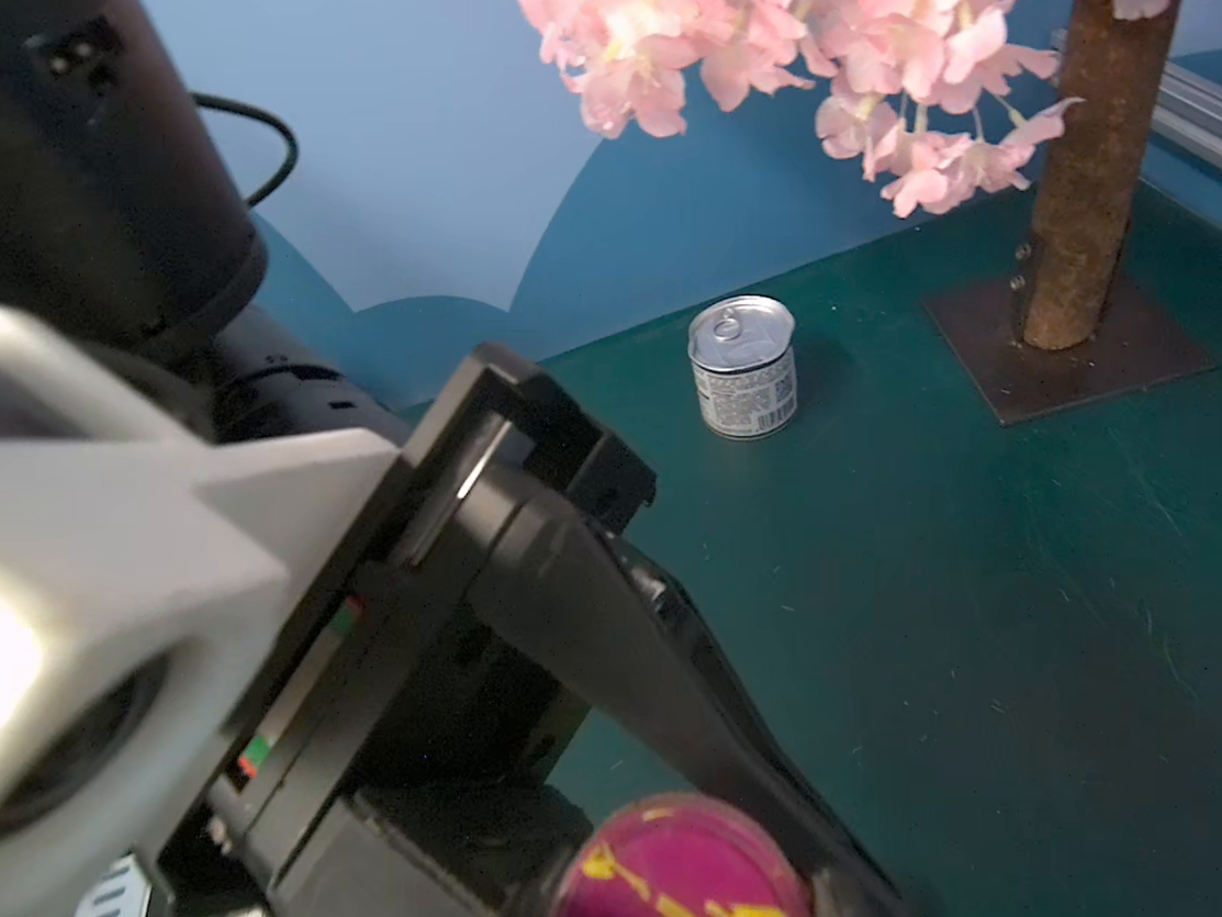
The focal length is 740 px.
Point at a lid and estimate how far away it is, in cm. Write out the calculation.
Location: (741, 336)
Endpoints: (690, 333), (792, 333)
Apparent size = 792 - 690 = 102 px
True size ≈ 7.2 cm
Depth = focal length · true size / apparent size = 740 · 7.2 / 102 = 52.2 cm
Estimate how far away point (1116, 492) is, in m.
0.45
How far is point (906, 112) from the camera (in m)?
0.31
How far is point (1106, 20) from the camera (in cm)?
37.3
